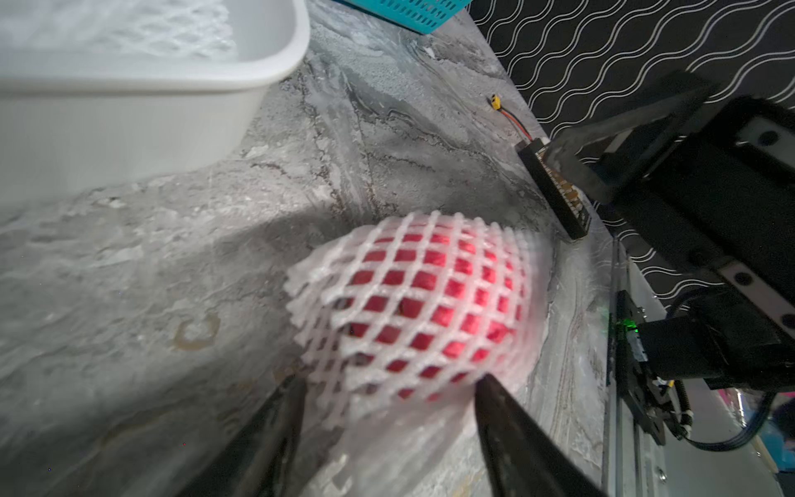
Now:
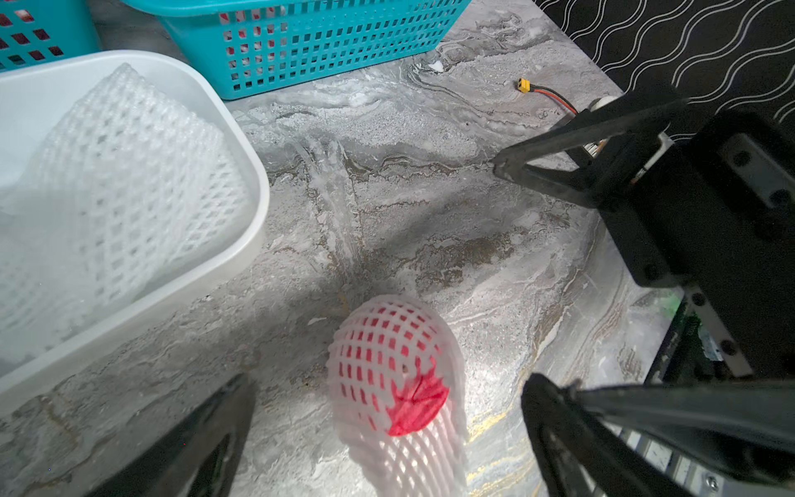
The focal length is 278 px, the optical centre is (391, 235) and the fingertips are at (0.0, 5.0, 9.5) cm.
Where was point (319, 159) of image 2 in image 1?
[317, 75]
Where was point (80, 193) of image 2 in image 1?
out of view
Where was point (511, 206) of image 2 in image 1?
[499, 200]
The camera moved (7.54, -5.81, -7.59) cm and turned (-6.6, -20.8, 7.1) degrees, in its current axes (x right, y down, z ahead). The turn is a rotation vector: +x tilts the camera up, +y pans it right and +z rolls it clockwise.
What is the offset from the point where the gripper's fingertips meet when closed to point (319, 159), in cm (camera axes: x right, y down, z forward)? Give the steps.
Match in image 1: (317, 75)
Lens distortion: small
With the camera's turn undone = (317, 75) rotated by (6.6, 20.8, -7.1) degrees = (396, 42)
Disparity in y = 42 − 159 = -117 px
Pixels from centre = 42 − 235 = -193 px
Depth = (focal length × move down − pixels from centre × move ahead) ÷ disparity = (278 × (-5.81) − (-193) × (-7.59)) ÷ (-117) = (-1615.18 − 1464.87) ÷ (-117) = -3080.05 ÷ (-117) = 26.3 cm
Right of the camera ≈ -6.9 cm
Down from the camera ≈ -6.7 cm
From the fingertips = (right, down, depth) − fingertips = (-6.9, -6.7, 26.3) − (0.0, 5.0, 9.5) = (-6.9, -11.7, 16.8) cm
If I closed now, would that point be between the fingertips? no
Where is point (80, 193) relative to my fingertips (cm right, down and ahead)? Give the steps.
Match in image 1: out of view, so can't triangulate
Depth ≈ 15.0 cm
Right of the camera ≈ -16.9 cm
Down from the camera ≈ -2.1 cm
From the fingertips = (right, down, depth) − fingertips = (-16.9, -2.1, 15.0) − (0.0, 5.0, 9.5) = (-16.9, -7.1, 5.5) cm
If I closed now, would that point be between the fingertips? no
